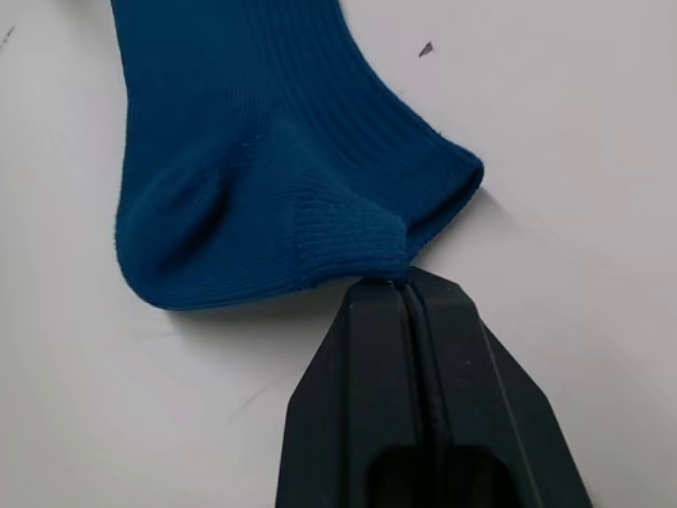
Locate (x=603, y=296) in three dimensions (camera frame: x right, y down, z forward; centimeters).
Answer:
(6.0, 1.0, 12.0)

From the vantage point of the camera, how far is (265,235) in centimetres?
12.1

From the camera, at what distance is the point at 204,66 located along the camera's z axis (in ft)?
0.515

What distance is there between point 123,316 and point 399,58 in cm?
11.0

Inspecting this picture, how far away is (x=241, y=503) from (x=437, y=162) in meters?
0.088

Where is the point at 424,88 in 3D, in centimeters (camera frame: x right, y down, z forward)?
(2.6, -5.0, 15.7)

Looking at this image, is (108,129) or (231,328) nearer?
(231,328)

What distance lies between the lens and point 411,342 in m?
0.072

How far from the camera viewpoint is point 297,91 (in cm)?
14.9

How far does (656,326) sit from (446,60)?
9.5 cm

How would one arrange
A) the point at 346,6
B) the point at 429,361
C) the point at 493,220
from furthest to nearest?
the point at 346,6
the point at 493,220
the point at 429,361

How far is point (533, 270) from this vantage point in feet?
0.411

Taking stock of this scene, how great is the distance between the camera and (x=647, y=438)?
0.353 ft

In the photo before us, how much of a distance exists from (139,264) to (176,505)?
5.5cm

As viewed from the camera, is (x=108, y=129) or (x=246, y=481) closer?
(x=246, y=481)

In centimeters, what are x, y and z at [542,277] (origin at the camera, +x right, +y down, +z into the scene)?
(4.8, 0.6, 12.4)

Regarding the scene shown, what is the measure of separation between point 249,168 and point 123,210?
38 mm

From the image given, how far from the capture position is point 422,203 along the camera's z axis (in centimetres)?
12.0

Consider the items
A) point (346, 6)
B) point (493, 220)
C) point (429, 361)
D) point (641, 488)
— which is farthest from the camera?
point (346, 6)

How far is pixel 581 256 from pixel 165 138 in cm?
11.4

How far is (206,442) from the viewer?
0.401ft

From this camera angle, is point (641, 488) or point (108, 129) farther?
point (108, 129)

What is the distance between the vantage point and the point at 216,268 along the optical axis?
12.4 centimetres
